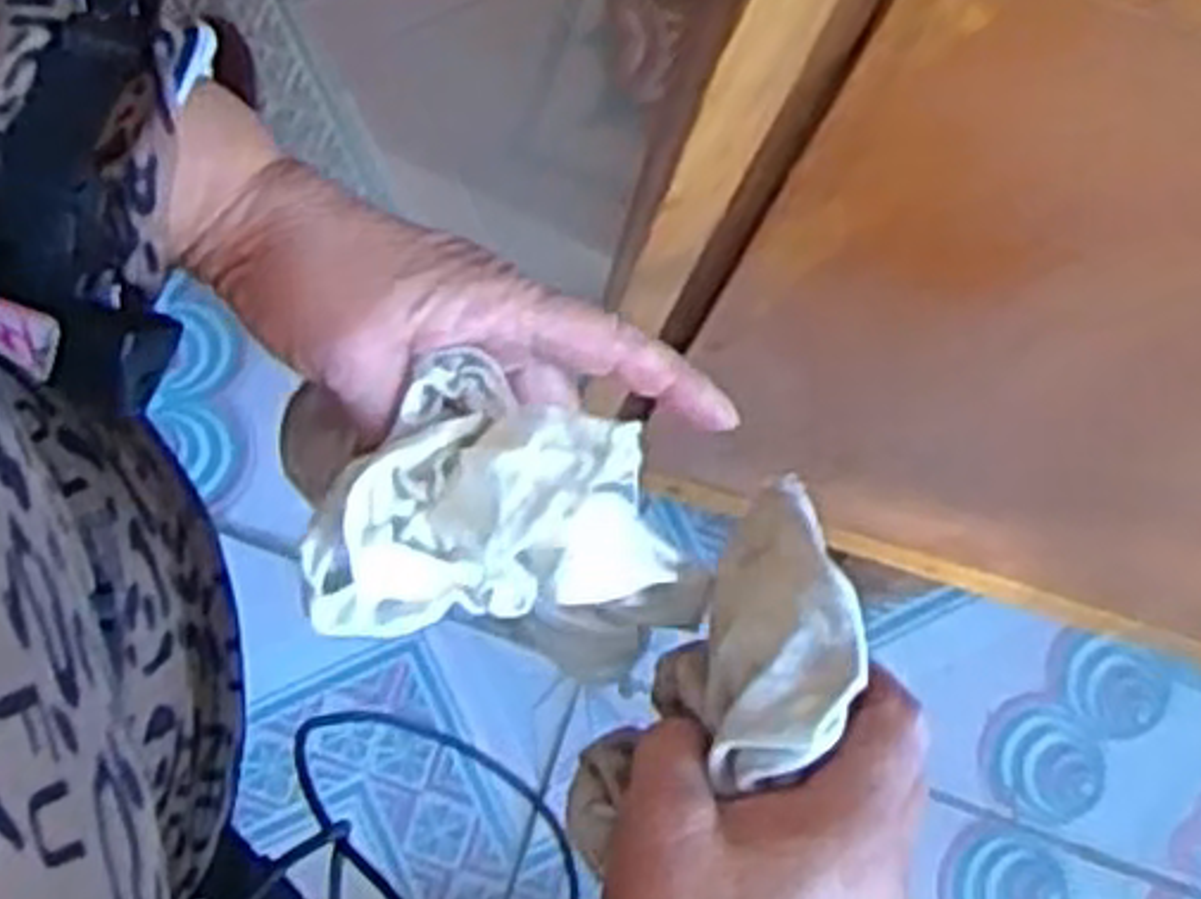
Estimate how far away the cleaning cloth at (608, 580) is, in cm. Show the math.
Edge pixels: (304, 385), (769, 788)
True size ~ 16.2 cm
Size in the image = sqrt((769 - 304)**2 + (788 - 385)**2) = 615 px
Focal length ~ 1610 px
Distance from the camera = focal length * true size / size in the image = 1610 * 16.2 / 615 = 42.4 cm
